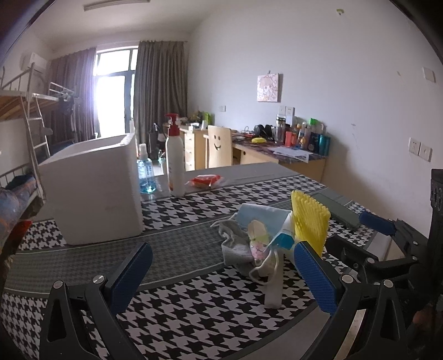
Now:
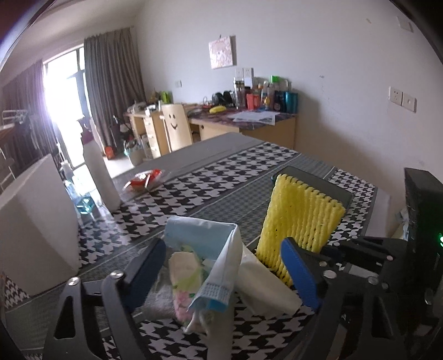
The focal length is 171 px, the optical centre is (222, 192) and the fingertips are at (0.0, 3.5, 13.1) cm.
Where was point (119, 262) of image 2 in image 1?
[188, 231]
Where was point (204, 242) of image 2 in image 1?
[267, 221]
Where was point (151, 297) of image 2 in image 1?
[229, 249]
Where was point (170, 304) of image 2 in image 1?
[247, 252]
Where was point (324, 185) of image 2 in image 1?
[343, 209]
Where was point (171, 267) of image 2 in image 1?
[250, 228]
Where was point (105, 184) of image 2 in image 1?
[180, 173]
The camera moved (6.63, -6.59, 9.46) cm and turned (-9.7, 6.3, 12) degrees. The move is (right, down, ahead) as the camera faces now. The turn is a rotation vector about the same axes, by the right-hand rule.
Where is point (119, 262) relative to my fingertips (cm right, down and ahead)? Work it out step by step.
Match in image 1: (188, 231)
Lens distortion: too large to triangulate
Depth ≈ 19.8 cm
Right of the camera ≈ -14.8 cm
Down from the camera ≈ 10.0 cm
Offset = (right, down, depth) - fingertips = (-14.8, 10.0, 19.8) - (0.0, 3.5, 13.1) = (-14.8, 6.5, 6.7) cm
Is that point where the fingertips would close? no
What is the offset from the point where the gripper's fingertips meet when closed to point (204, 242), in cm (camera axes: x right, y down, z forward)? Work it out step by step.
Match in image 1: (267, 221)
Lens distortion: small
Corrected for the turn = (267, 221) rotated by (9.7, -6.3, -12) degrees = (249, 184)
Parallax in y = 184 - 242 = -58 px
Pixels from centre = 184 - 192 = -8 px
Depth = (focal length · move down - pixels from centre · move ahead) / parallax = (171 · (-6.59) - (-8) · 9.46) / (-58) = (-1126.89 - (-75.68)) / (-58) = -1051.21 / (-58) = 18.1 cm
Right of the camera = (x - centre x) · depth / focal length = (204 - 222) · 18.1 / 171 = -1.9 cm
Down from the camera = (y - centre y) · depth / focal length = (242 - 192) · 18.1 / 171 = 5.3 cm
Offset = (right, down, depth) - fingertips = (-1.9, 5.3, 18.1) - (0.0, 3.5, 13.1) = (-1.9, 1.8, 5.0) cm
Is that point where the fingertips would close? no
